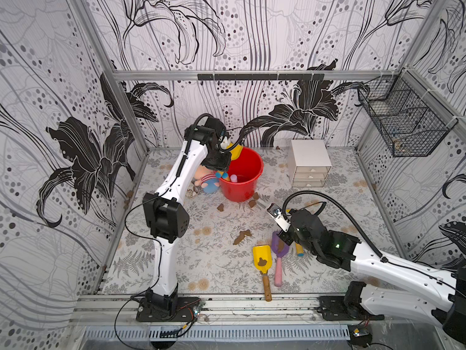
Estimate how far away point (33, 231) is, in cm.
61.2
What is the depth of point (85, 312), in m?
0.76
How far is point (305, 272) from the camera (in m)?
0.83
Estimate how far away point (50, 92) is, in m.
0.65
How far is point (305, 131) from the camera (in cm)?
119.3
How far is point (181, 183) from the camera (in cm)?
55.9
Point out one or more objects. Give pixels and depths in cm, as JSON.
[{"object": "yellow trowel wooden handle", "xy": [262, 254], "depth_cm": 86.3}, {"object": "white mini drawer cabinet", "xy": [310, 164], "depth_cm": 97.3}]
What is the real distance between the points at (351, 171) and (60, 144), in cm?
119.0
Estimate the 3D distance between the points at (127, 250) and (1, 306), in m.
0.38
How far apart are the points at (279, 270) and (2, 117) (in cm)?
88.9
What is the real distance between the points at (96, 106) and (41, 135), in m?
0.28
